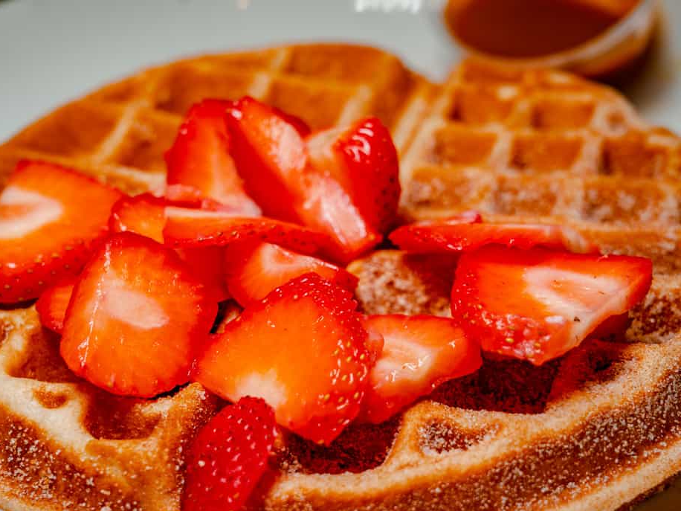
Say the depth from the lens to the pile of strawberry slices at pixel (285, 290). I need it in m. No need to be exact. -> 0.24 meters.
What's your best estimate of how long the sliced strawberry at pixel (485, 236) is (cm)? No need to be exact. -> 4 centimeters.
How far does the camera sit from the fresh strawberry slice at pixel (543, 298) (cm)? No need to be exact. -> 24 centimeters.
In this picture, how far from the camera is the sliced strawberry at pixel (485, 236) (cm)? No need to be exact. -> 26 centimeters.
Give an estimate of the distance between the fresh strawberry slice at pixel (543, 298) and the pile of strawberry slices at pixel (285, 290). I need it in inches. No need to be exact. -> 2 inches.
